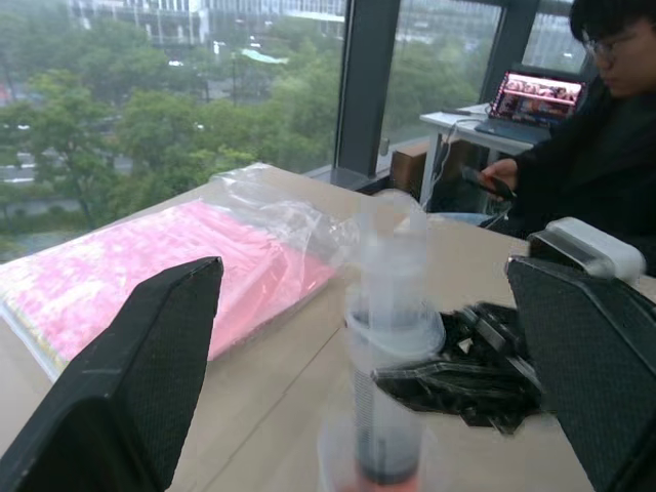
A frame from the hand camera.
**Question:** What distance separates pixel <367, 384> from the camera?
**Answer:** 17.9 cm

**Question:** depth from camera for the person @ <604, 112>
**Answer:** 88.9 cm

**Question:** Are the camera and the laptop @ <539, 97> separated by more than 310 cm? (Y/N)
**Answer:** N

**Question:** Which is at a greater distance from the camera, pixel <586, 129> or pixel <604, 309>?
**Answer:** pixel <586, 129>

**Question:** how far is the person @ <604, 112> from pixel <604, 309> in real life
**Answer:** 104.6 cm

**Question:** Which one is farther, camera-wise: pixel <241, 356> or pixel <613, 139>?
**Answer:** pixel <613, 139>

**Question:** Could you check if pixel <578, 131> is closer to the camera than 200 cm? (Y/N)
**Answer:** Y

